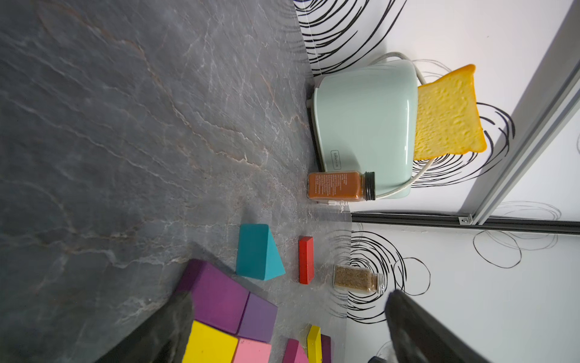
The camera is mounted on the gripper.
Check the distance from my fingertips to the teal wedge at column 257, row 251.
Around 7.9 cm, I'd say.
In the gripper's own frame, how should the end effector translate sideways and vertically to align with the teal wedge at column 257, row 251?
Shift 2.5 cm to the left and 3.6 cm down.
